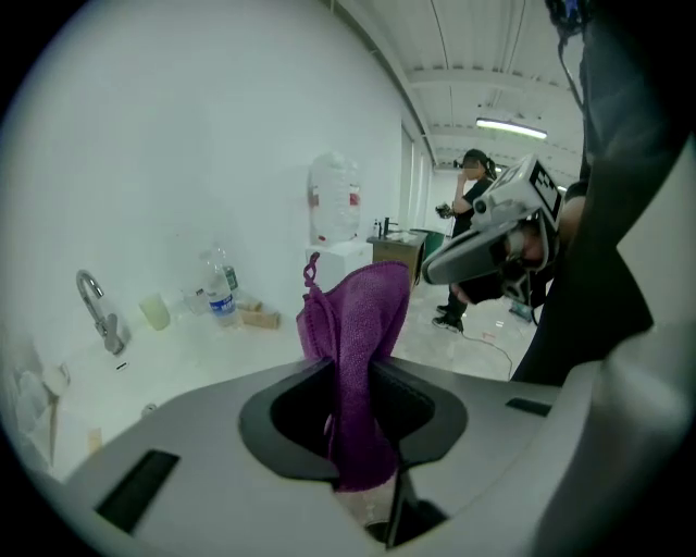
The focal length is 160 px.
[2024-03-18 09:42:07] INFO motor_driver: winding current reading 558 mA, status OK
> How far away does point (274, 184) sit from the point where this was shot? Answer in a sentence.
Point (274, 184) lies at roughly 65.7 cm from the camera.
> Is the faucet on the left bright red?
No, the faucet is a silvery metal color.
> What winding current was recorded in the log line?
The recorded winding current was 558 mA.
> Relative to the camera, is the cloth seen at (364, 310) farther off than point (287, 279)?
No
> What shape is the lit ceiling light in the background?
Long and thin, like a bar
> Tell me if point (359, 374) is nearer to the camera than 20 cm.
Yes
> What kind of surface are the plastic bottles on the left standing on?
They are standing on a smooth white countertop.
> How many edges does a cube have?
Twelve edges
